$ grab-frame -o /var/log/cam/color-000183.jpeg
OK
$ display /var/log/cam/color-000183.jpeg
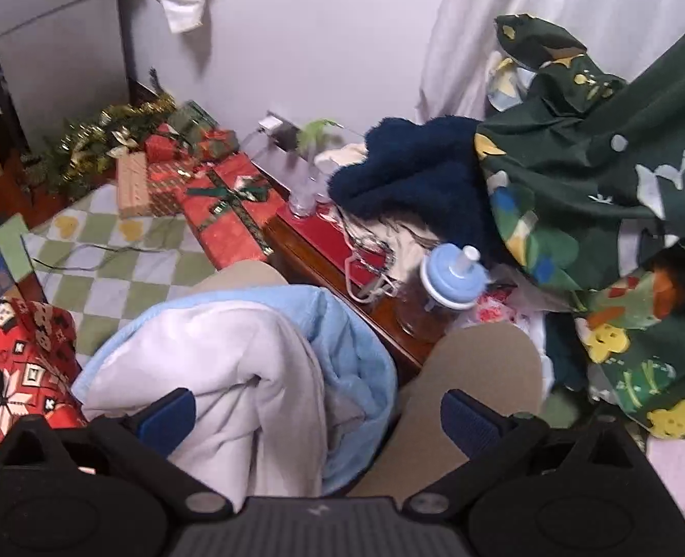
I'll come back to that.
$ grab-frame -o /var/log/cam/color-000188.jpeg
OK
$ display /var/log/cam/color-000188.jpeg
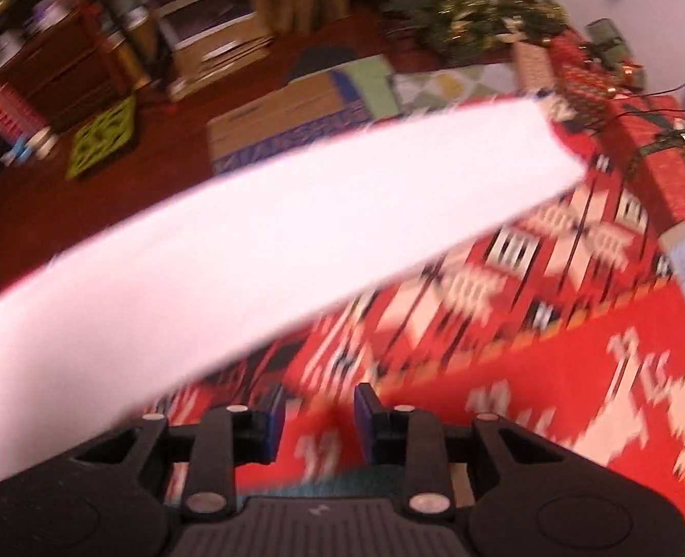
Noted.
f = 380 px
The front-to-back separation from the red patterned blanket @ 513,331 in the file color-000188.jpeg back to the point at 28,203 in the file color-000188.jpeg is 98 cm.
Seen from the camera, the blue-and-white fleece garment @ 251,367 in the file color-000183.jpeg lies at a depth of 29 cm.
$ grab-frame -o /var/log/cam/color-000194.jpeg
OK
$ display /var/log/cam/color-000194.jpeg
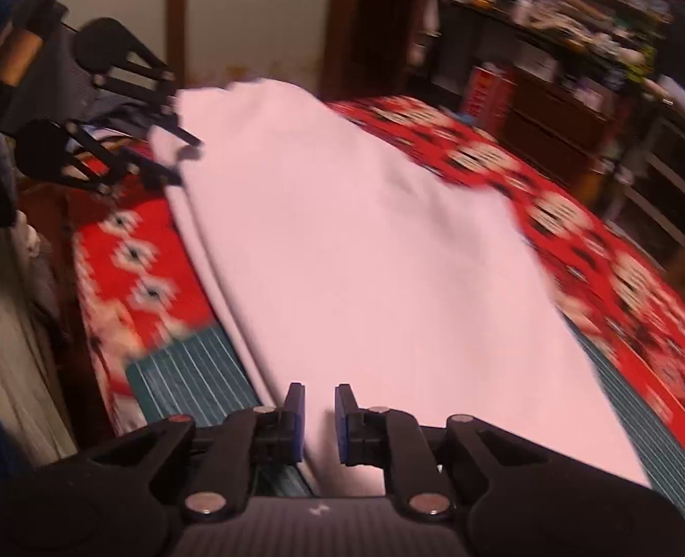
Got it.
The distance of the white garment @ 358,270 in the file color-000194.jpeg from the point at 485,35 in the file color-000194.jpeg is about 239 cm.
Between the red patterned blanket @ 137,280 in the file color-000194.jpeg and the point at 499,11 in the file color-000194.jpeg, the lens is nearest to the red patterned blanket @ 137,280 in the file color-000194.jpeg.
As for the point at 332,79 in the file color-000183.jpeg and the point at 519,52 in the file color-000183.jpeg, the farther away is the point at 332,79 in the file color-000183.jpeg.
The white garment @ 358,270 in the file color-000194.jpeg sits 25 cm from the camera.
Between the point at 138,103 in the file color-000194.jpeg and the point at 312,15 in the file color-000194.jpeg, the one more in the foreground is the point at 138,103 in the file color-000194.jpeg.
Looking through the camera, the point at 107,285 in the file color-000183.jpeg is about 114 cm away.
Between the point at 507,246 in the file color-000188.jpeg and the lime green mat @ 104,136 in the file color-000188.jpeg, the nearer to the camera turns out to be the point at 507,246 in the file color-000188.jpeg.
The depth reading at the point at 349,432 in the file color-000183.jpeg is 44 cm.
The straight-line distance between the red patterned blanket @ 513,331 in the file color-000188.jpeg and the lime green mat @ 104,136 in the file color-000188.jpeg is 155 cm.
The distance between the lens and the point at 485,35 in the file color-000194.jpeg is 189 cm.
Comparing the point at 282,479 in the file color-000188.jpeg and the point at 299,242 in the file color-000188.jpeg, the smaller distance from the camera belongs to the point at 282,479 in the file color-000188.jpeg.
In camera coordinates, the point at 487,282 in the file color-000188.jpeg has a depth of 28 cm.
